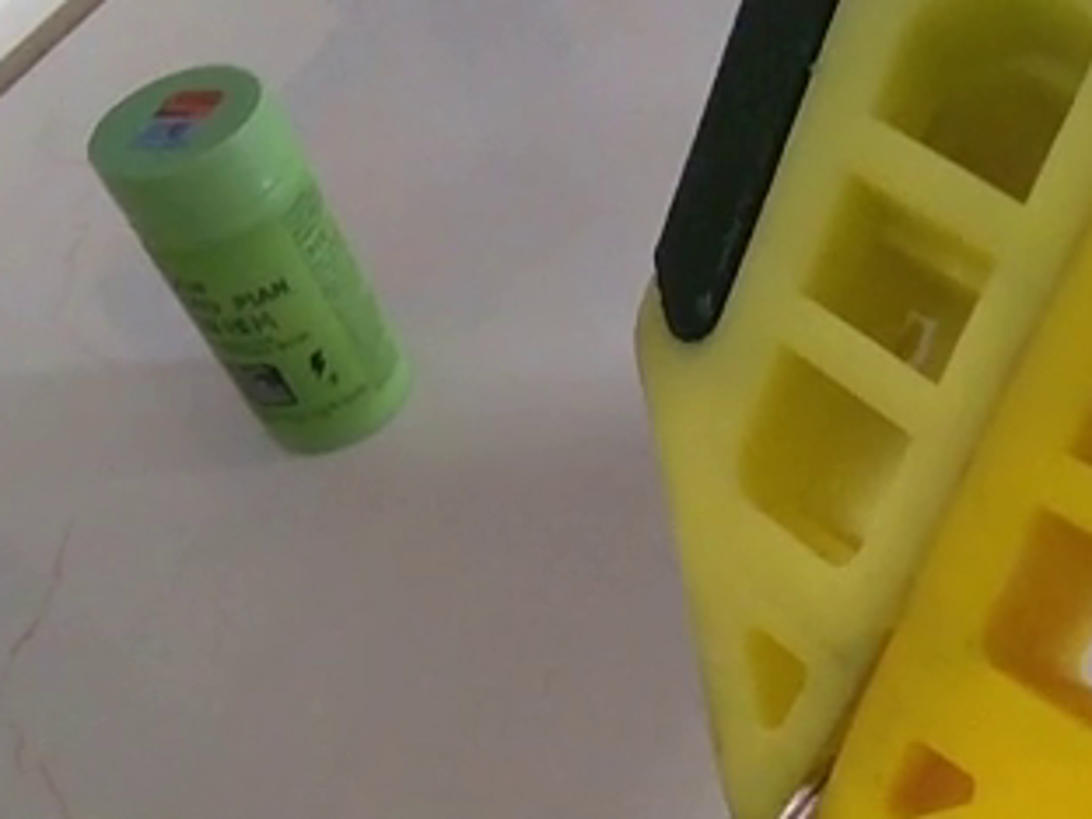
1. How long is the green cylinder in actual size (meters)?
0.113
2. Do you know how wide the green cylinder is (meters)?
0.046
